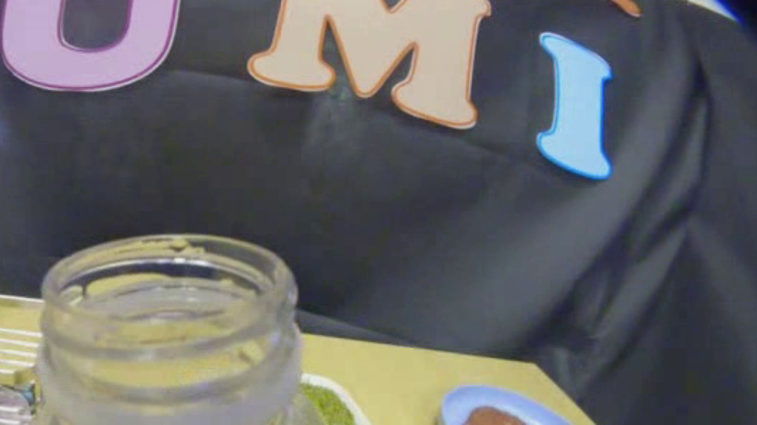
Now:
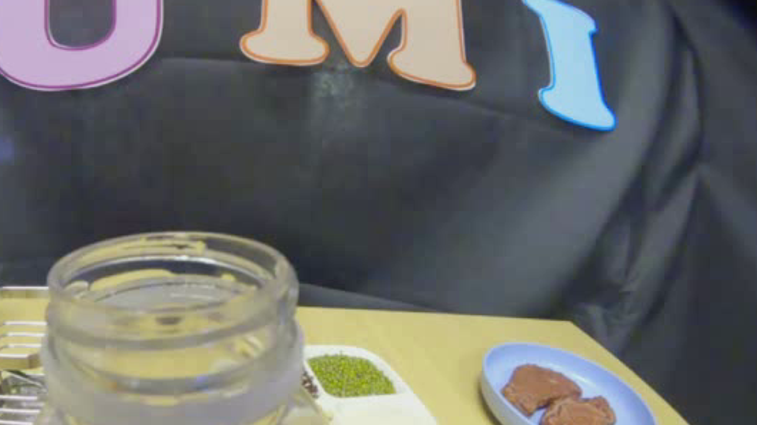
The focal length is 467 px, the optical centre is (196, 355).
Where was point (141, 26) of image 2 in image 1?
[153, 34]
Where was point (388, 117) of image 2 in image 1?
[383, 149]
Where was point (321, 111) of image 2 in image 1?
[317, 138]
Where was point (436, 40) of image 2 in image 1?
[445, 76]
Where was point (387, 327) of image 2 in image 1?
[354, 358]
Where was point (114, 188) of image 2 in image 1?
[105, 196]
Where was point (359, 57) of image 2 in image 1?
[364, 87]
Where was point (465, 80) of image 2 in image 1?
[466, 118]
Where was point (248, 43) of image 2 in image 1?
[256, 63]
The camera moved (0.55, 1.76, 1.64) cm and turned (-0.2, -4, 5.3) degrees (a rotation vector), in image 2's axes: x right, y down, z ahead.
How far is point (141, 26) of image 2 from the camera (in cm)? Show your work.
In image 1: (153, 34)
Lens distortion: too large to triangulate
Estimated depth ≈ 46.3 cm
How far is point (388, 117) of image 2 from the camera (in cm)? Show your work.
In image 1: (383, 149)
Lens distortion: too large to triangulate
Estimated depth ≈ 50.7 cm
